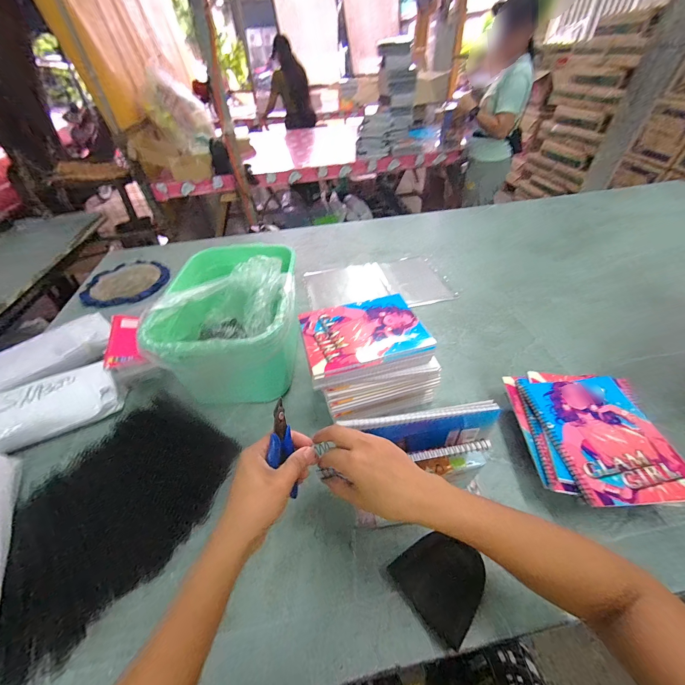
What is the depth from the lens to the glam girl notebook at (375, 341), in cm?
50.4
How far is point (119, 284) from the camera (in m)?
0.94
